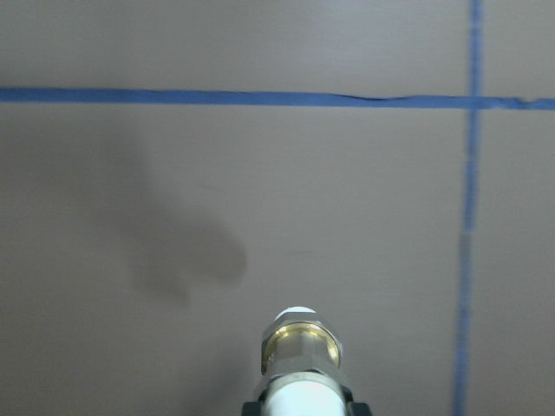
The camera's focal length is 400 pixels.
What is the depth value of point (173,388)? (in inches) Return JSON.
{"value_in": 11.5}

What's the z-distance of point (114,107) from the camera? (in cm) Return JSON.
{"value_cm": 27.4}

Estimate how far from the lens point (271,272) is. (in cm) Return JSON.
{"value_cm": 30.1}

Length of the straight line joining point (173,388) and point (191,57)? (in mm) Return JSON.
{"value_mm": 237}

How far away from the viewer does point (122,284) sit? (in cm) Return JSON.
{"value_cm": 28.1}

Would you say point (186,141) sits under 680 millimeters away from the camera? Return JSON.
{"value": true}

